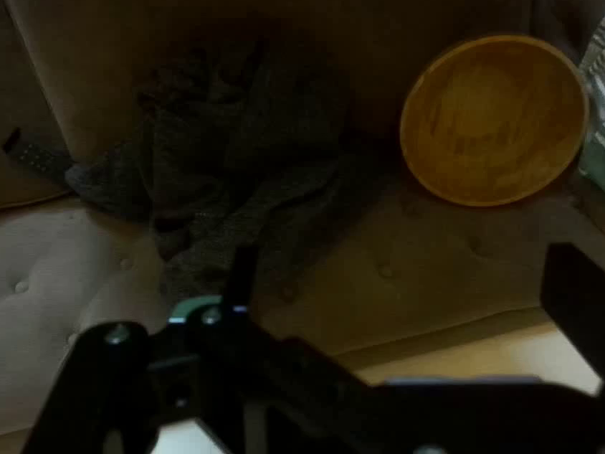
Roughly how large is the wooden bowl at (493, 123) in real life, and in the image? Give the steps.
Real span ≈ 26.9 cm
Edge pixels: (401, 121), (587, 121)
Apparent span = 587 − 401 = 186 px
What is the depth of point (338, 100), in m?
0.861
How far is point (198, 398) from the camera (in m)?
0.115
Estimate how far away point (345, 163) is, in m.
0.890
